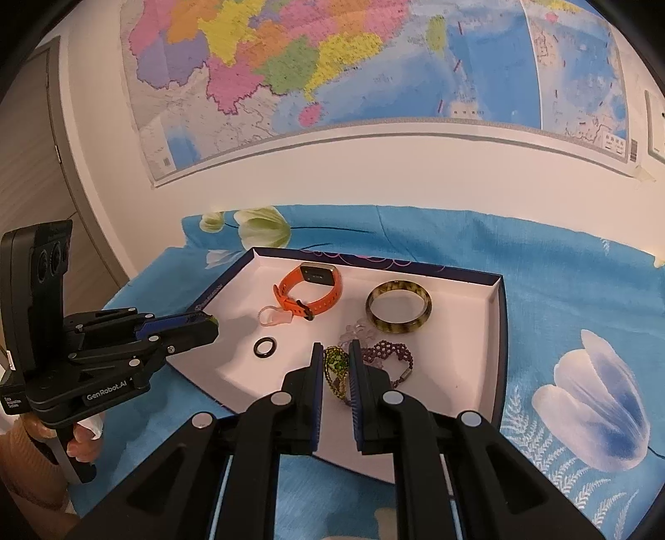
range to the orange watch (mm):
275
gripper opening for the orange watch (mm):
67
